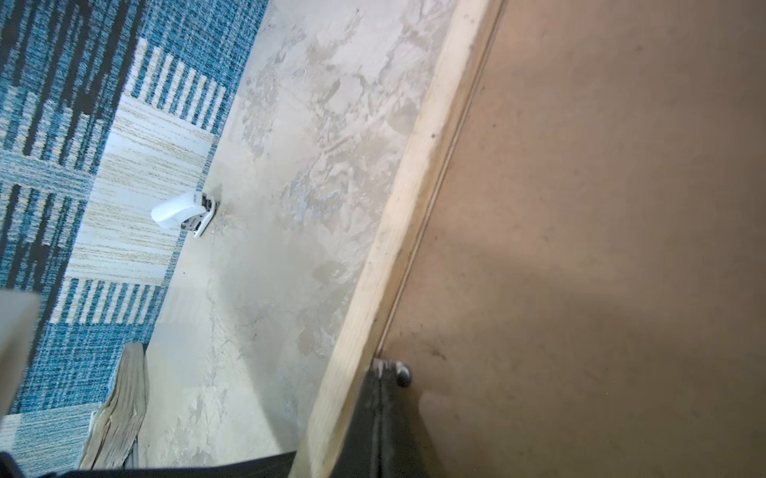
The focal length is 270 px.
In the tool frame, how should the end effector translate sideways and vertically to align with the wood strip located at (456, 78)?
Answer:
Right 1.3 inches, up 3.6 inches
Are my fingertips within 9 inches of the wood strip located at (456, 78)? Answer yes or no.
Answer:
Yes
